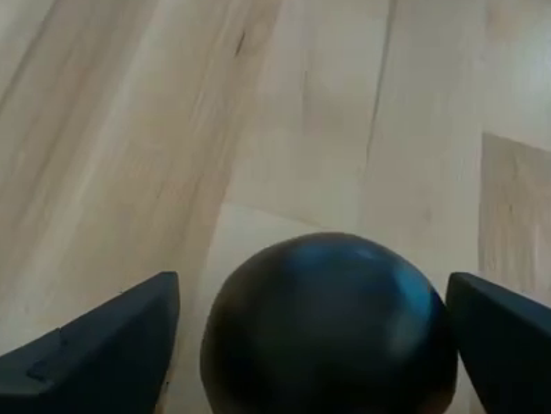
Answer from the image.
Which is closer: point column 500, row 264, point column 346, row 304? point column 346, row 304
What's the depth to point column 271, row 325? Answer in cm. approx. 8.9 cm
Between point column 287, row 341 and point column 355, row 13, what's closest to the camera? point column 287, row 341
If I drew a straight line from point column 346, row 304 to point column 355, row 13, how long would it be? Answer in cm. approx. 13.8 cm
